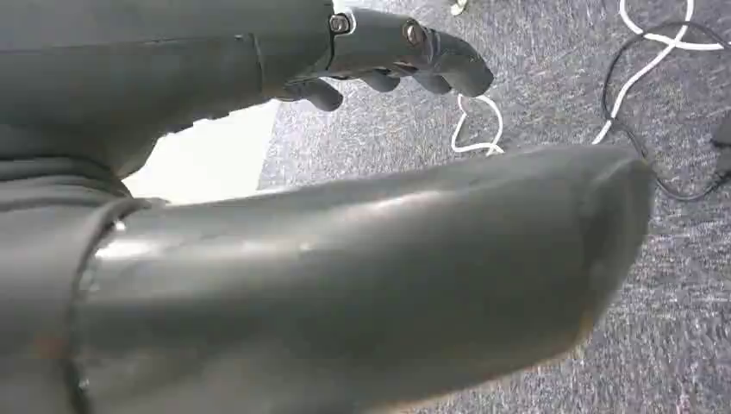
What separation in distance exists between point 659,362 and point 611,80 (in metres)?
0.39

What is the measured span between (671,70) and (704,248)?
0.25 m

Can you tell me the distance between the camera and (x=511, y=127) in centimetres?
63.8

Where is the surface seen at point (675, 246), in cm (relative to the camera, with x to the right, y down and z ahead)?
(35.5, 3.8, 43.4)

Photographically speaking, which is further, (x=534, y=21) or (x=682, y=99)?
(x=534, y=21)

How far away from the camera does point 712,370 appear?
38.6 centimetres

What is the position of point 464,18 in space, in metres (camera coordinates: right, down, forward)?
(0.186, -0.405, 0.766)

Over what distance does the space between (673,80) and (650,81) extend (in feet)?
0.09

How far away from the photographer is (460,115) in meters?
0.71

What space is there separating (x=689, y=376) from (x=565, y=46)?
19.92 inches

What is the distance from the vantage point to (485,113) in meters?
0.68

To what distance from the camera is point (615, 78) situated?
1.785 ft

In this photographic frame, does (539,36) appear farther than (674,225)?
Yes

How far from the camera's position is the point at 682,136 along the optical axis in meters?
0.47

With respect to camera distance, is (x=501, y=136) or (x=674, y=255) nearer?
(x=674, y=255)

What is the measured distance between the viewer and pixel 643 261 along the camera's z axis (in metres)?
0.45

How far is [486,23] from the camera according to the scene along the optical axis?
0.72m

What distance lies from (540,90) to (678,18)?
0.632 feet

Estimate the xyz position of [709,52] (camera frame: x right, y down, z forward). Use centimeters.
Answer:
(43.3, -20.9, 47.6)

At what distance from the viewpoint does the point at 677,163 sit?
458 mm

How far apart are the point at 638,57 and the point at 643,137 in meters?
0.13
